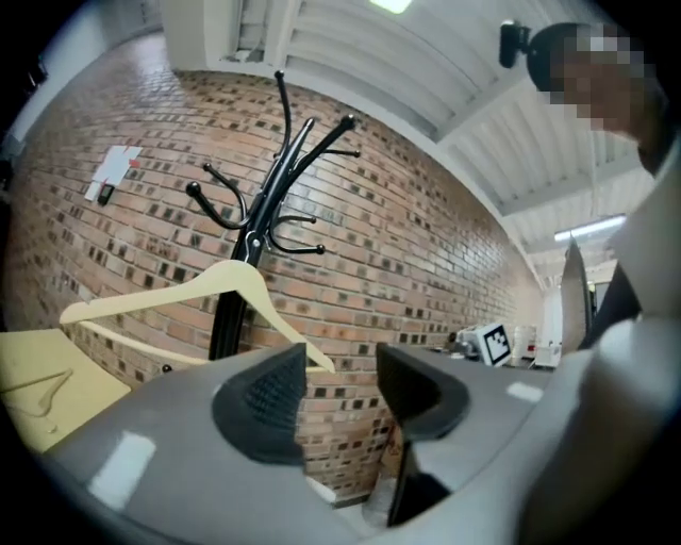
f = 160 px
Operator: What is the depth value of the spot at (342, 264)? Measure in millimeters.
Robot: Estimated at 604 mm.
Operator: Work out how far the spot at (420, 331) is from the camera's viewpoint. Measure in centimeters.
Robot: Roughly 71.2 cm from the viewpoint.
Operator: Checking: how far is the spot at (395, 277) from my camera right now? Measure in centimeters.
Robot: About 69.2 cm.
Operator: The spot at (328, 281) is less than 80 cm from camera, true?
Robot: yes
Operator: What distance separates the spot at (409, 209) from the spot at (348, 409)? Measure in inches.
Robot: 38.9 in or so.
